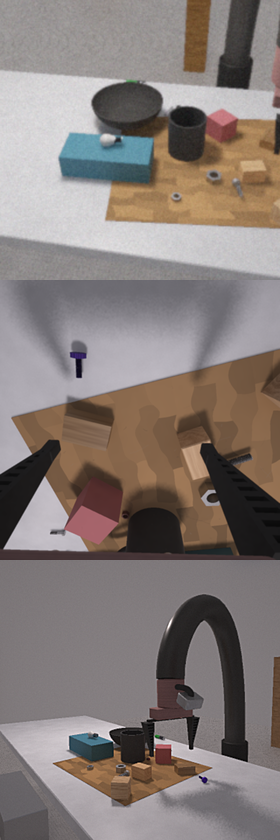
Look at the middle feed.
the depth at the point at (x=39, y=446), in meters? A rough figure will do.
0.22 m
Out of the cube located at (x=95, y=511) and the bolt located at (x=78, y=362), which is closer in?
the bolt
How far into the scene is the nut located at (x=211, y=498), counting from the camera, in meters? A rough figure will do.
0.24 m
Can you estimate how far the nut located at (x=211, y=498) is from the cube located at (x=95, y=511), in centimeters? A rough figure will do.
14 cm
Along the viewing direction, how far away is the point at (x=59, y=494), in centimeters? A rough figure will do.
25 cm
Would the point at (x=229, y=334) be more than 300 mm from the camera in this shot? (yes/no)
no
